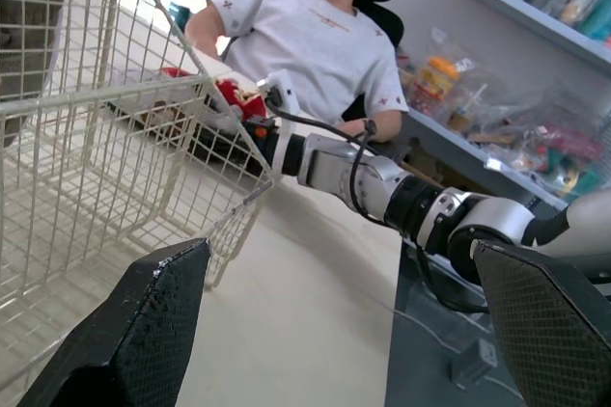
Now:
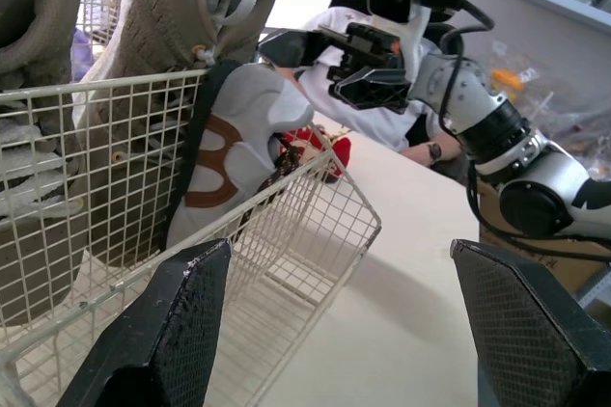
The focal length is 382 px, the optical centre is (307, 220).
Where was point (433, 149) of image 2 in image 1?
[368, 124]
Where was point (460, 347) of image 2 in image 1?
[366, 331]
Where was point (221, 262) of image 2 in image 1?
on the gripper
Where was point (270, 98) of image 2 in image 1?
out of view
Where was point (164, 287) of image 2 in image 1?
on the gripper
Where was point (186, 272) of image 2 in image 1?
on the gripper
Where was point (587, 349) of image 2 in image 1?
on the gripper
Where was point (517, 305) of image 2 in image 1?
on the gripper
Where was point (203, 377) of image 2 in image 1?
on the gripper
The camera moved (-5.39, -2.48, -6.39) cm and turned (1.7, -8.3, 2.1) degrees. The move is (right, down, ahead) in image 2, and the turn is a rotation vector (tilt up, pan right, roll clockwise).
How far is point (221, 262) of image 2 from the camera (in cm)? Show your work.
Match in image 1: it moves with the camera, so can't triangulate
Estimated depth ≈ 9.4 cm
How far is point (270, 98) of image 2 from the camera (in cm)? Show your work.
Match in image 1: out of view, so can't triangulate
Estimated depth ≈ 22.7 cm
